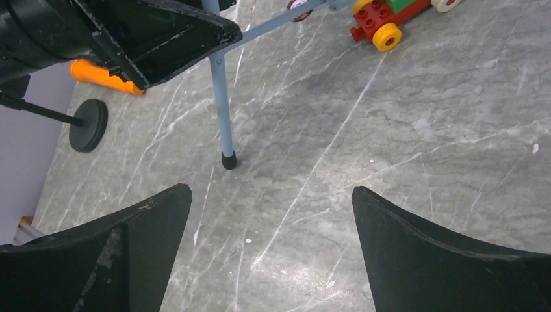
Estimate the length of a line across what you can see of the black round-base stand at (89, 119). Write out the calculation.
True size ~ 10.9 cm
Endpoints: (79, 151), (97, 100)
Size in the image = sqrt((97 - 79)**2 + (151 - 100)**2) = 54 px
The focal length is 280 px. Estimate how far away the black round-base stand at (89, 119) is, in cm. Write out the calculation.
Depth = focal length * true size / size in the image = 280 * 10.9 / 54 = 56.5 cm
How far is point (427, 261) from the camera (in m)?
0.07
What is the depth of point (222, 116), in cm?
30.2
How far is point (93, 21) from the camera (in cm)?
18.3
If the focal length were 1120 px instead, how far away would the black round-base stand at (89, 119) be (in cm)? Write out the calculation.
Depth = focal length * true size / size in the image = 1120 * 10.9 / 54 = 226.1 cm
